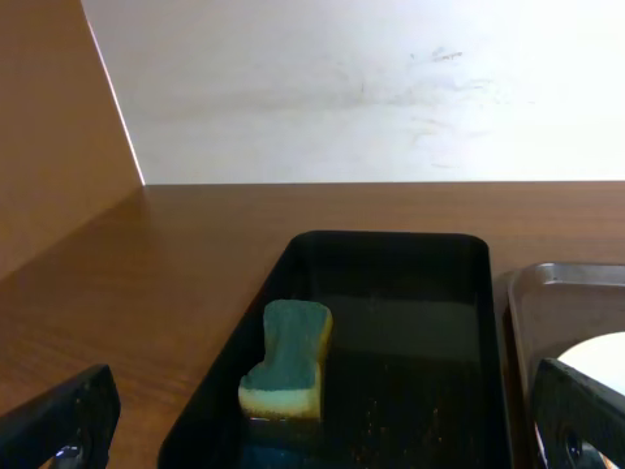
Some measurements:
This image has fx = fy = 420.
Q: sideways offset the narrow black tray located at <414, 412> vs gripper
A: 5.9cm right
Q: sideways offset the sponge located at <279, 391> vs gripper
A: 3.1cm left
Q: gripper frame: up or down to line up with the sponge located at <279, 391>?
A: down
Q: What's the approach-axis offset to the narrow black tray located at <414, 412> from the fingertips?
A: 13.2cm
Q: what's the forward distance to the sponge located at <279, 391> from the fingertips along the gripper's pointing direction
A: 13.2cm
